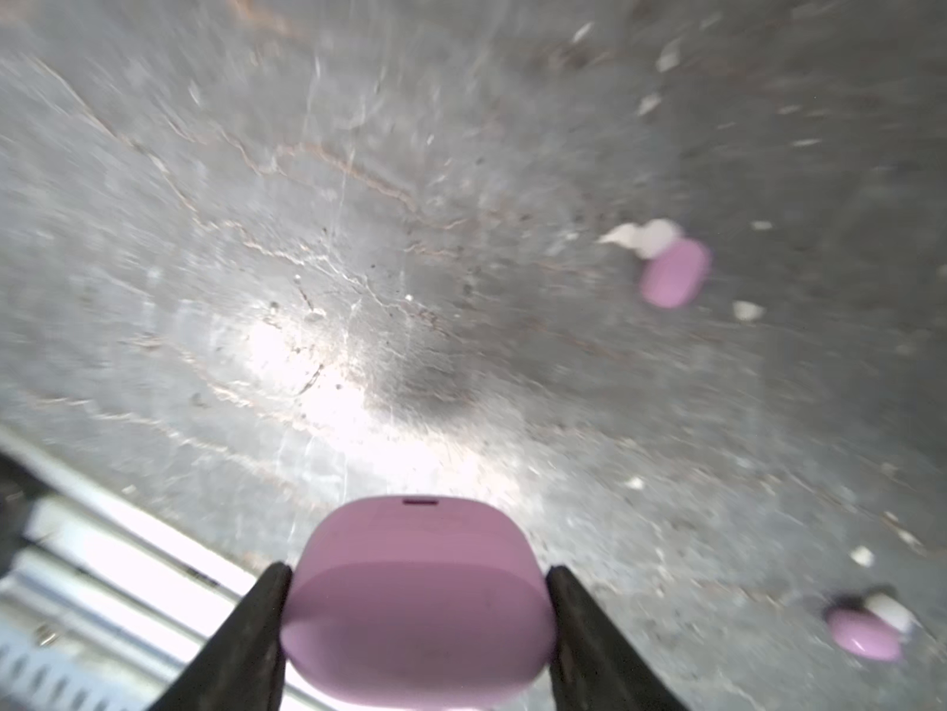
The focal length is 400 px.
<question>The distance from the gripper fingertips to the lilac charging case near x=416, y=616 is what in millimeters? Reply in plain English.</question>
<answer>I'd put it at 11 millimetres.</answer>
